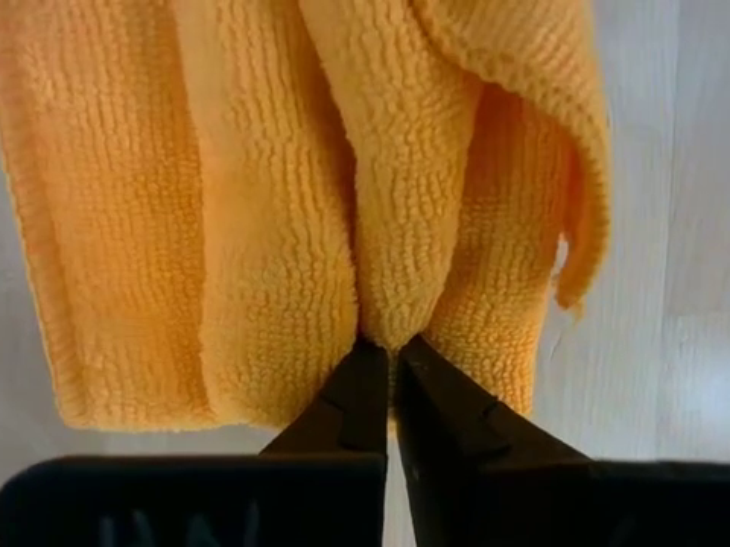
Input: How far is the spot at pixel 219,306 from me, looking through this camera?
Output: around 9.2cm
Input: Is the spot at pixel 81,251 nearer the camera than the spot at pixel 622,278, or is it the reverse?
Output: the spot at pixel 81,251
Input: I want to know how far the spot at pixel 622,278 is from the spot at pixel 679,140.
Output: around 3.3cm
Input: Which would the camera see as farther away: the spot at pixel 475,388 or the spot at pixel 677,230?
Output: the spot at pixel 677,230
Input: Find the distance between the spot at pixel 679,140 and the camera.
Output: around 11.3cm
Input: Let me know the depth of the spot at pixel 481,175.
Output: around 9.6cm
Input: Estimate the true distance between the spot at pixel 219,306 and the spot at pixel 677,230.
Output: around 10.5cm
